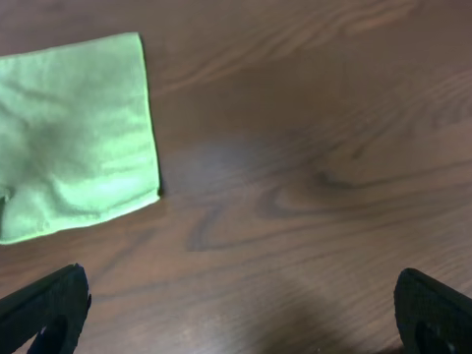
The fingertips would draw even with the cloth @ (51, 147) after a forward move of 334mm.
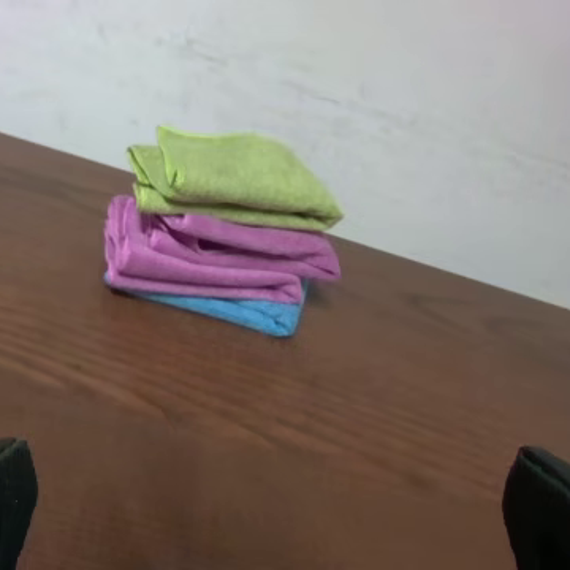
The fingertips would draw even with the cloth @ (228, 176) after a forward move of 312mm.
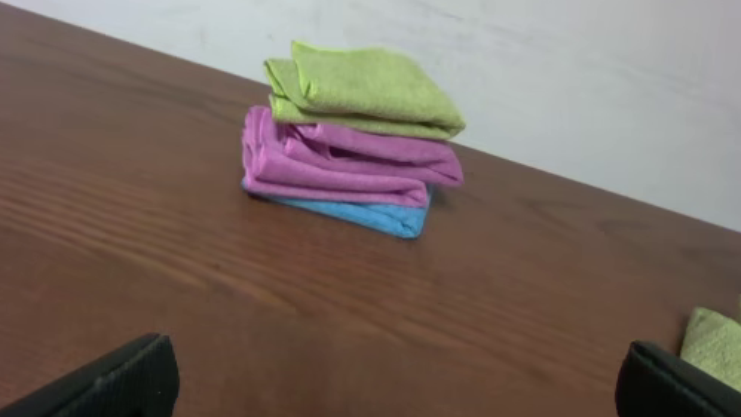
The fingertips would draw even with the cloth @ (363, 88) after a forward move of 315mm.
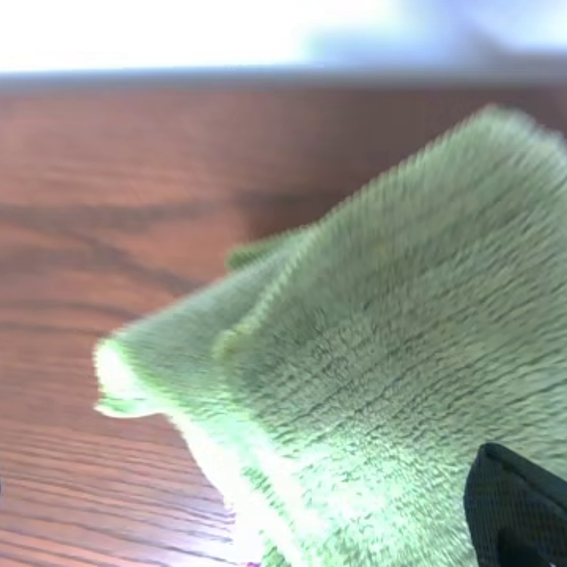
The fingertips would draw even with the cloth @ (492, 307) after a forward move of 51mm.
